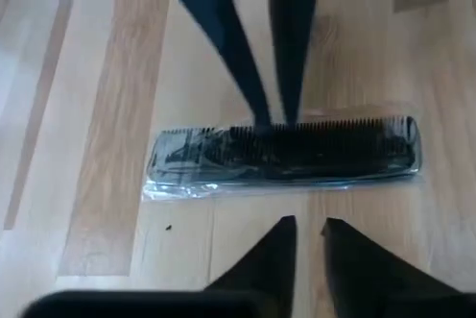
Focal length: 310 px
The range from the camera to the dark comb seen at (341, 152) is 13.0 centimeters.
At its longest, the dark comb seen at (341, 152) measures roughly 12.9 centimeters.
